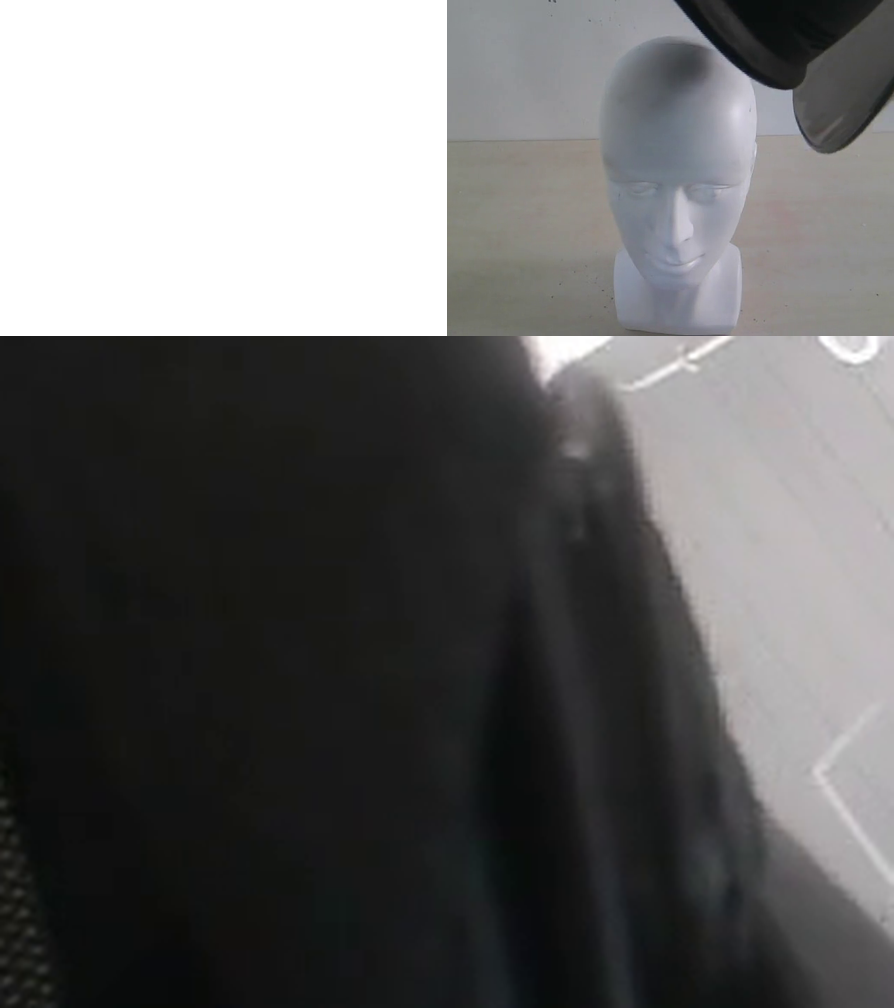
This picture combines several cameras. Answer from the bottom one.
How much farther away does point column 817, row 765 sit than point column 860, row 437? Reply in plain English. Approximately 0.8 metres.
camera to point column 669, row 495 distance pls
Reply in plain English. Looks like 4.6 metres.
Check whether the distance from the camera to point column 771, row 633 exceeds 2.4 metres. Yes
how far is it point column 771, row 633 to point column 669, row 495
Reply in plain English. Estimated: 0.5 metres.
